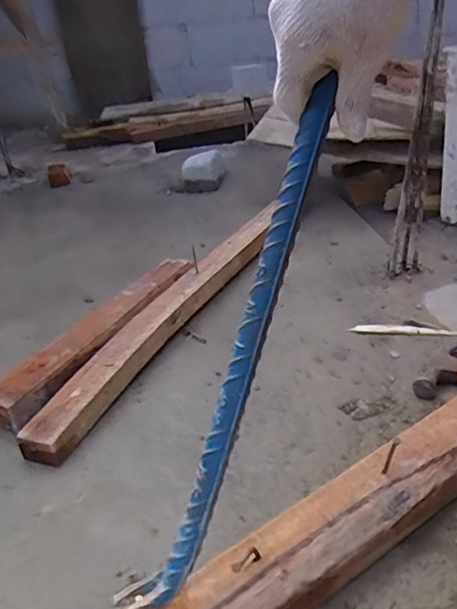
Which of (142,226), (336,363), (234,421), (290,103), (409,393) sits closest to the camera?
(290,103)

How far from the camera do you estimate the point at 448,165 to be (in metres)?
1.081

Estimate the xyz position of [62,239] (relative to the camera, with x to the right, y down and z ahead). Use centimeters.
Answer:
(-40.8, -16.2, 137.5)

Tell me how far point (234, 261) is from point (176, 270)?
11.2 centimetres

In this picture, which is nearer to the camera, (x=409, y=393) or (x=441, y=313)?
(x=409, y=393)

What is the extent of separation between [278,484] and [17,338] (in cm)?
59.4

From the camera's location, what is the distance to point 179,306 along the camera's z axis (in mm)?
911

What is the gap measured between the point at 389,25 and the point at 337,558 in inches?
17.20

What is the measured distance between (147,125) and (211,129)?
28.1cm

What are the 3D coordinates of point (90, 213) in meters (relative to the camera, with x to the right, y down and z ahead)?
(-0.366, -0.245, 1.474)

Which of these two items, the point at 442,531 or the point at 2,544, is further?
the point at 2,544

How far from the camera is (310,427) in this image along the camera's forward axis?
0.694 metres

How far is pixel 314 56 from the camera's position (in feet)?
1.151

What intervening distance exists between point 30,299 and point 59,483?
0.549 metres

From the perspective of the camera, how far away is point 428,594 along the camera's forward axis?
0.494m

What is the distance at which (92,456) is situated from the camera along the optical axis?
2.312ft

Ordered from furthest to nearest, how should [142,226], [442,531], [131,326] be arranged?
[142,226] > [131,326] > [442,531]

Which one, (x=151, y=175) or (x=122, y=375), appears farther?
(x=151, y=175)

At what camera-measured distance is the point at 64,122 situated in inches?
97.82

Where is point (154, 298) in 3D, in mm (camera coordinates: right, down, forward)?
(-128, -11, 960)

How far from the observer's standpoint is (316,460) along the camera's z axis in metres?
0.645

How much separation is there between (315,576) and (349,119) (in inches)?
15.14

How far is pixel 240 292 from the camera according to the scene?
1025 millimetres
